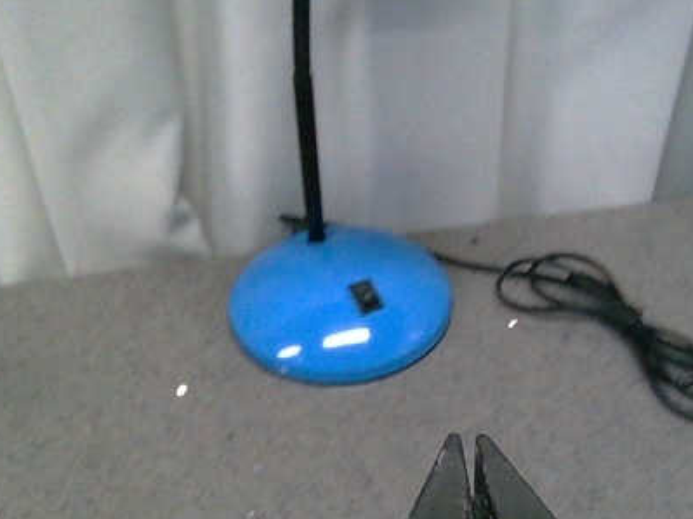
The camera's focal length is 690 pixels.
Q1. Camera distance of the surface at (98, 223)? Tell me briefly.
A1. Roughly 46.4 cm.

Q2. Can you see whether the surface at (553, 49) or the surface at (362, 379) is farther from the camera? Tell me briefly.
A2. The surface at (553, 49), by depth.

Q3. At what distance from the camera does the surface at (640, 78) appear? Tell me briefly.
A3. Roughly 47.2 cm from the viewpoint.

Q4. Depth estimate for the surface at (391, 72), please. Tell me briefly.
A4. 43.8 cm.

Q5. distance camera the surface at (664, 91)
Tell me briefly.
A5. Depth: 47.7 cm.

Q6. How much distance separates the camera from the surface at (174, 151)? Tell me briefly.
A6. Roughly 44.7 cm from the viewpoint.

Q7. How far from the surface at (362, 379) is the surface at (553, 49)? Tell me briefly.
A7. 25.8 cm or so.

